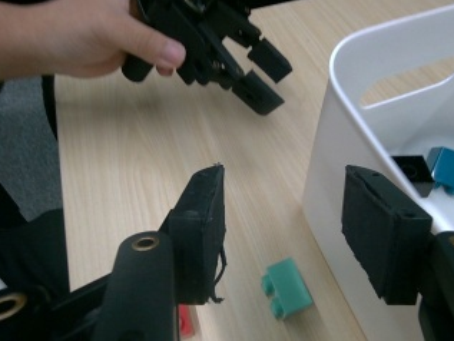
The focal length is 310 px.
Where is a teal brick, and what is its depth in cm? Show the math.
Position in the image: (287, 285)
Opposite edges: (273, 264), (295, 312)
Size in pixels = sqrt((295 - 273)**2 + (312 - 264)**2) = 53 px
Actual size ~ 3.2 cm
Depth = focal length * actual size / size in pixels = 310 * 3.2 / 53 = 18.7 cm
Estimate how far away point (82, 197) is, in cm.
26.7
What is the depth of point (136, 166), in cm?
28.5
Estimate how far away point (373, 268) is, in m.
0.08
